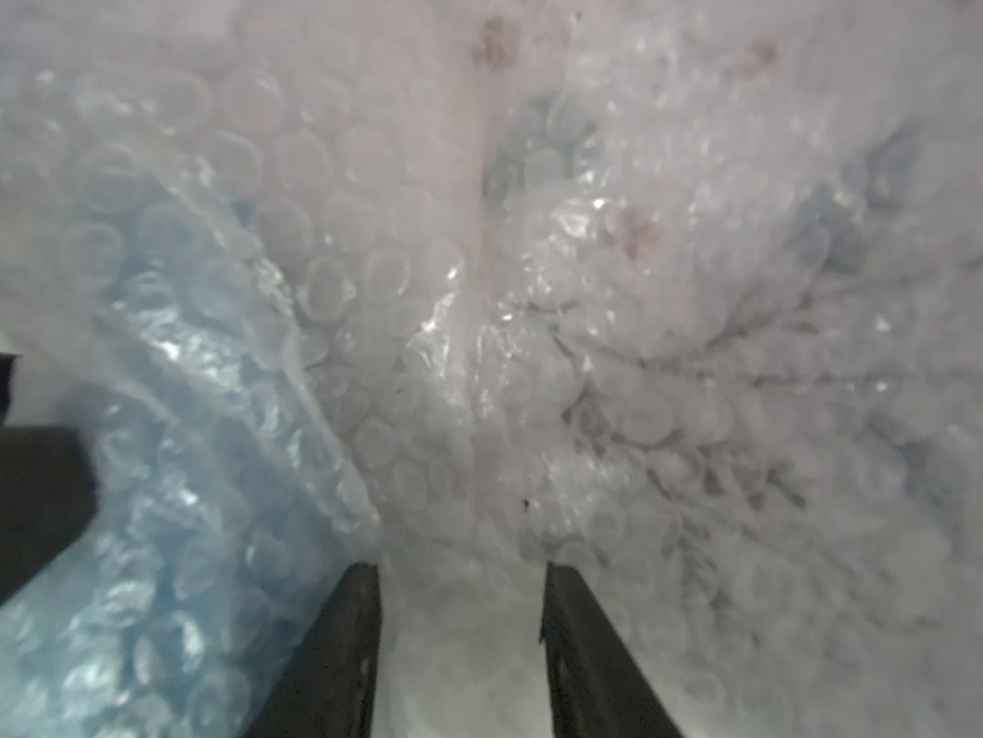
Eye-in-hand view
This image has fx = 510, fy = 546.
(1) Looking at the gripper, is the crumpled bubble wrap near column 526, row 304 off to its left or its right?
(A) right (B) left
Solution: (A)
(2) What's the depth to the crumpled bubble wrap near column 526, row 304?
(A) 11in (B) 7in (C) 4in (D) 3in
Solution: (C)
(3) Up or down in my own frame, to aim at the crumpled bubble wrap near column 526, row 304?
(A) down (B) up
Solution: (B)
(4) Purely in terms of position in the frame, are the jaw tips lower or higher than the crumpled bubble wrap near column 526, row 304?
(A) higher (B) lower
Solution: (B)
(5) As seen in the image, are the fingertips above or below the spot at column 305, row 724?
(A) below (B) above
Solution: (B)
